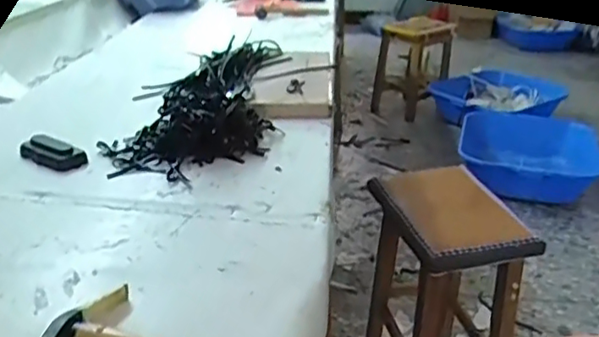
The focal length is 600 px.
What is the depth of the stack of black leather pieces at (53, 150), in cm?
88.6
